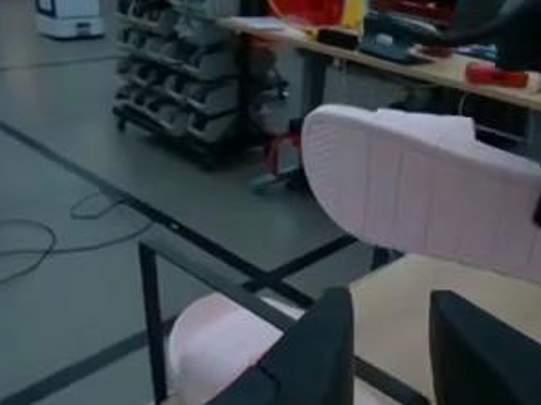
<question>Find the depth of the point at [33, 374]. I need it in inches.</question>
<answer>The point at [33, 374] lies at roughly 68 in from the camera.</answer>
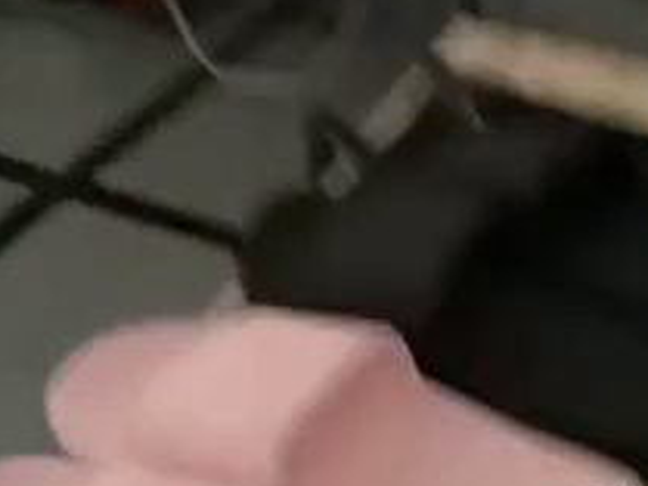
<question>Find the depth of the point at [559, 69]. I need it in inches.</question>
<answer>The point at [559, 69] lies at roughly 31 in from the camera.</answer>
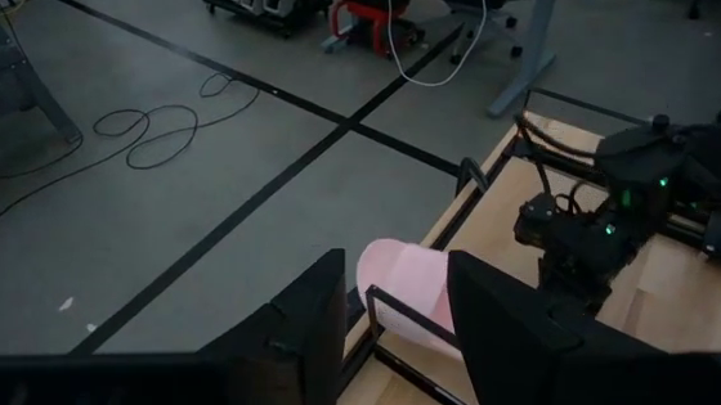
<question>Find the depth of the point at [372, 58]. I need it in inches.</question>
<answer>The point at [372, 58] lies at roughly 104 in from the camera.</answer>
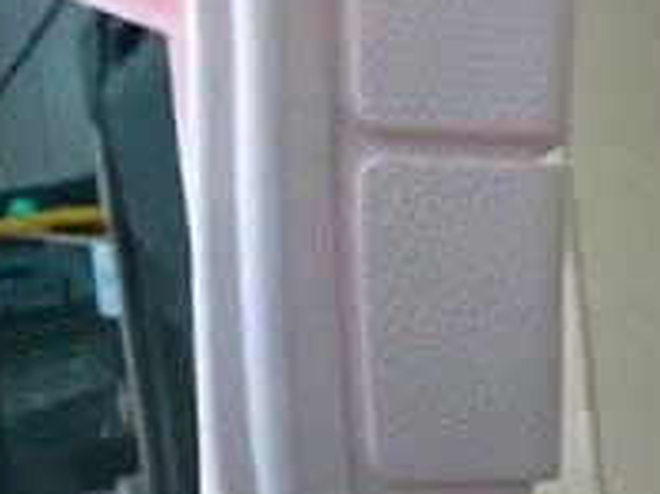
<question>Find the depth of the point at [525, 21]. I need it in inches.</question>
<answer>The point at [525, 21] lies at roughly 3 in from the camera.</answer>
